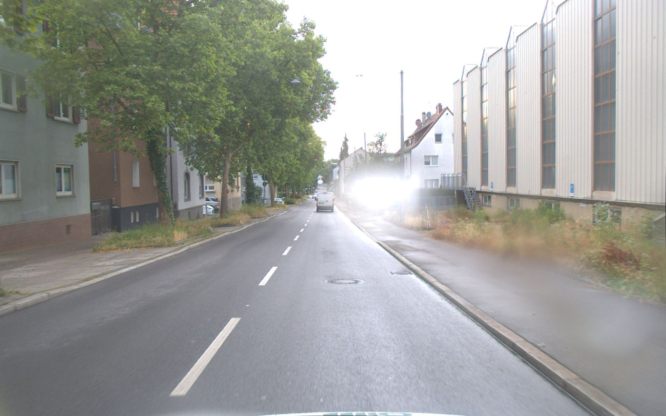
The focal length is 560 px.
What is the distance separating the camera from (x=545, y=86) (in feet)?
97.1

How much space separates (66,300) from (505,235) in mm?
11622

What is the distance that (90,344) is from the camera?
20.4 feet

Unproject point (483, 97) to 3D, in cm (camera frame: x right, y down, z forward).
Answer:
(1075, -756, 4150)

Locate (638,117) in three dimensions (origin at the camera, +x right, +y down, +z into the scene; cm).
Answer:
(1121, -313, 2096)

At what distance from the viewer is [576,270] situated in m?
10.3

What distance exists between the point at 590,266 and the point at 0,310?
9.55 m

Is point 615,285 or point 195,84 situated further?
point 195,84

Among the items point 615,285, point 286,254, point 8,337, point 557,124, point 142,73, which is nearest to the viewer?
point 8,337

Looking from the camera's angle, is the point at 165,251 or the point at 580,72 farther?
the point at 580,72

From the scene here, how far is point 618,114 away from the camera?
22269 mm

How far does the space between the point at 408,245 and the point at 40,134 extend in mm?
15449

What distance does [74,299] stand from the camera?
9.05m

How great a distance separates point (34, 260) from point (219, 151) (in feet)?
71.0

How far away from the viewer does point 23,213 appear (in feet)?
69.6

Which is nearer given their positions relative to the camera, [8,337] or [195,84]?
[8,337]

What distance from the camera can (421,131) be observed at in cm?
7231

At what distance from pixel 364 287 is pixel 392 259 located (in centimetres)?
513

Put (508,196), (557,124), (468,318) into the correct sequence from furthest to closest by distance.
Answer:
(508,196), (557,124), (468,318)

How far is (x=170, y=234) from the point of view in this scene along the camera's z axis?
66.0ft

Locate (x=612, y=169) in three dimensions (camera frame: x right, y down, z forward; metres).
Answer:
(11.36, -1.40, 23.23)

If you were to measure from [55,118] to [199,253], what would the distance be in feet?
38.9

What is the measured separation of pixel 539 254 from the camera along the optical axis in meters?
11.8
